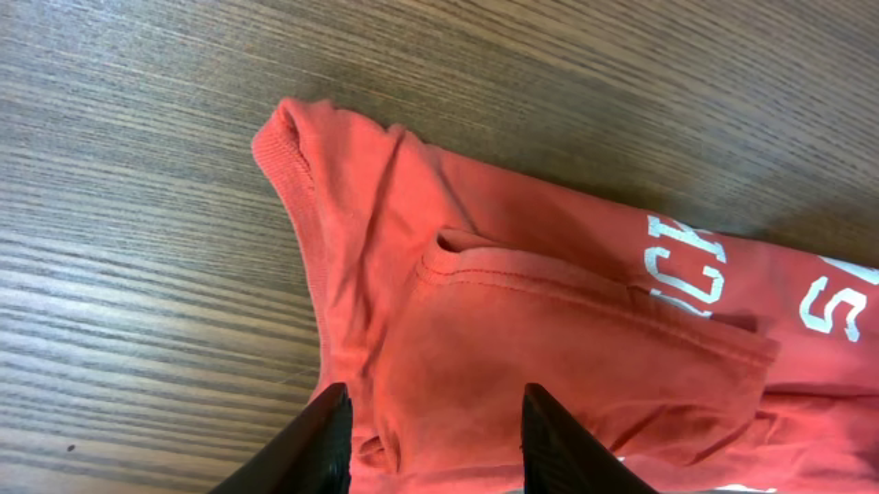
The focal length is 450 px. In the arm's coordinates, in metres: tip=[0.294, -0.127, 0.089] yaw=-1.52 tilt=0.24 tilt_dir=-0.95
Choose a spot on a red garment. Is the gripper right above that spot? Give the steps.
Red garment: at (486, 273)
Spot straight below the gripper: (394, 265)
Error right in the image ≈ 0.034 m
Error up in the image ≈ -0.002 m
Image right, in the arm's axes = (cos(yaw), sin(yaw)) = (cos(-1.52), sin(-1.52)) = (0.051, -0.999)
Image up, in the arm's axes = (-sin(yaw), cos(yaw)) = (0.999, 0.051)
Move = error right · image right + error up · image up = 0.034 · (0.051, -0.999) + (-0.002) · (0.999, 0.051) = (0.000, -0.034) m
Goal = tip + move = (0.294, -0.127) + (0.000, -0.034) = (0.294, -0.161) m
Length of the move = √(0.000² + (-0.034)²) = 0.034 m
Lined up (within 0.02 m)? 0.034 ≥ 0.02, so no
